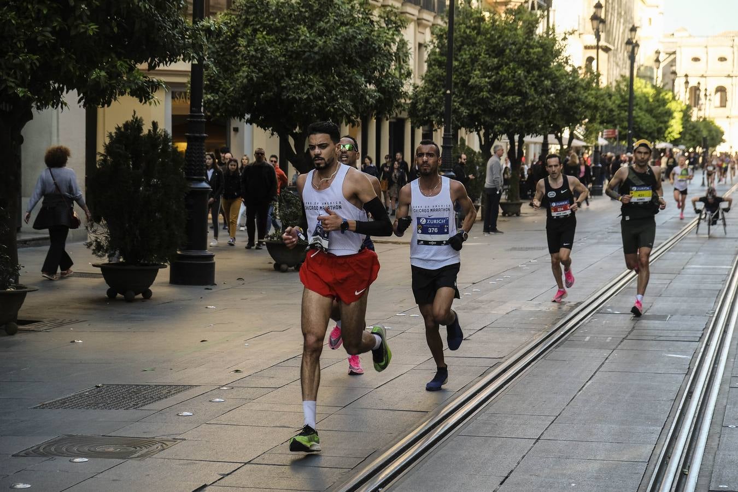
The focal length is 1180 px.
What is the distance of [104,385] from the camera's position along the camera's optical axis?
8.36 m

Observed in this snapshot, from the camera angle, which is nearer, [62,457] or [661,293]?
[62,457]

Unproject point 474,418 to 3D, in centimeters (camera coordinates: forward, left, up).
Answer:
(730, -65, -107)

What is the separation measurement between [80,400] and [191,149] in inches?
308

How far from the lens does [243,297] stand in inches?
548

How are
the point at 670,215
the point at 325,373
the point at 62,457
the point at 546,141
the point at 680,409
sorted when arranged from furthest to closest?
the point at 546,141, the point at 670,215, the point at 325,373, the point at 680,409, the point at 62,457

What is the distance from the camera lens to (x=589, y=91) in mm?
41938

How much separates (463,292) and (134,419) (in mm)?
7631

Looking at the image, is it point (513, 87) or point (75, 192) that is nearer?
point (75, 192)

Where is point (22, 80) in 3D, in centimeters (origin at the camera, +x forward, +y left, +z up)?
(1105, 325, 155)

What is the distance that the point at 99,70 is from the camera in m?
11.7

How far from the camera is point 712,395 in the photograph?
26.4ft

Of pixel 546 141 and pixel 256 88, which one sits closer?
pixel 256 88

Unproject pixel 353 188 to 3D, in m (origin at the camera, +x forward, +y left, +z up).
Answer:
(6.94, 0.09, 0.34)

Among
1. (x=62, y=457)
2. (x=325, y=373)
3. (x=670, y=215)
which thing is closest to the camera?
(x=62, y=457)

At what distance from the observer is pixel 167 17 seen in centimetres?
1218

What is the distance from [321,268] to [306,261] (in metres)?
0.11

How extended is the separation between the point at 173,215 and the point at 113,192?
0.71 m

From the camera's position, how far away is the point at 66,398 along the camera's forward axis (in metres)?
7.89

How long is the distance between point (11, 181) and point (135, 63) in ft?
6.15

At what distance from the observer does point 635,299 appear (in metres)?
12.8

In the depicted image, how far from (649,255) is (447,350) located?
3384 mm

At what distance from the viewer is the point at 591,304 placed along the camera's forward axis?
516 inches
